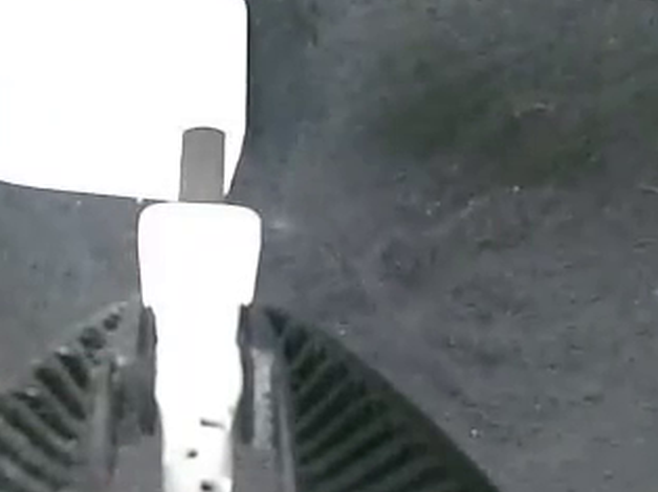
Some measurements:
Of the spot at pixel (x=290, y=149) and the white outlet socket at (x=76, y=82), the one in front from the camera's view is the white outlet socket at (x=76, y=82).
In camera coordinates, the white two-prong plug at (x=202, y=283) has a depth of 12.4 cm.
Looking at the spot at pixel (x=374, y=405) and the black cloth at (x=598, y=30), the one further back is the black cloth at (x=598, y=30).
The z-distance from the camera to the spot at pixel (x=430, y=306) is 18.5 cm.
The camera sees the spot at pixel (x=436, y=252) at a depth of 17.7 cm.
Checking the spot at pixel (x=292, y=371) against the spot at pixel (x=288, y=68), the one with less depth is the spot at pixel (x=292, y=371).
Seen from the camera, the spot at pixel (x=459, y=181) lies at a depth of 16.6 cm.
